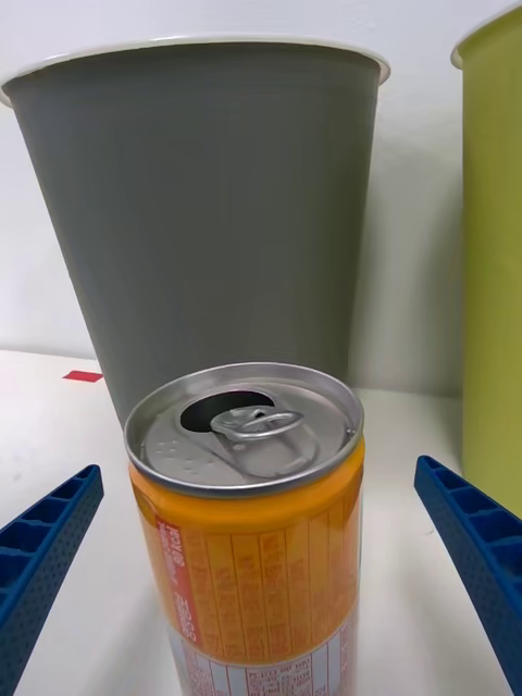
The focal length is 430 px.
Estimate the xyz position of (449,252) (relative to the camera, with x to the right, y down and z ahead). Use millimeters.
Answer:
(145, -73, 323)

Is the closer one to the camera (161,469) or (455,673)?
(161,469)

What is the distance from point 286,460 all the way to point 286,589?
0.025 metres

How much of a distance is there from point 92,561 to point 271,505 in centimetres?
19.5

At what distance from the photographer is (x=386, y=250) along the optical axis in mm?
333

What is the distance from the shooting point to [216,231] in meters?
0.177

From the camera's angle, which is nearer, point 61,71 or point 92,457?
point 61,71

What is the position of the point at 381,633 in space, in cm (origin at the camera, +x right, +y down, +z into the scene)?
(5.1, 12.0, 17.8)

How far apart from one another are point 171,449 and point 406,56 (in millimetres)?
304

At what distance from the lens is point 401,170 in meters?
0.306

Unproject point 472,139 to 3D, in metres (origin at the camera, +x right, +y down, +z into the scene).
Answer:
(0.093, -0.092, 0.185)

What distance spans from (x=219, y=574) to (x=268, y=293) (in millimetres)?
136

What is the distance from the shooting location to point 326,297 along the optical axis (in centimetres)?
22.0

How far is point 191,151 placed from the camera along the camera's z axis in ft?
0.524

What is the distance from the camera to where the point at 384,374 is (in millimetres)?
378

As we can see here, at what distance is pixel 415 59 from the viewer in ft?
0.897

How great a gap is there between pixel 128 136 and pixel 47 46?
0.962 ft

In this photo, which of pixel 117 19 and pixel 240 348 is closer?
pixel 240 348

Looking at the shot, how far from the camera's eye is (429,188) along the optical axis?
0.307 m

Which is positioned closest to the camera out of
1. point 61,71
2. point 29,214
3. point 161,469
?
point 161,469

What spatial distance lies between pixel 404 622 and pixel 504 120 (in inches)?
8.19

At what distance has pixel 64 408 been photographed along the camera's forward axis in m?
0.386

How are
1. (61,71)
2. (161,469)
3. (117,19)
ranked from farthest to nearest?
(117,19), (61,71), (161,469)
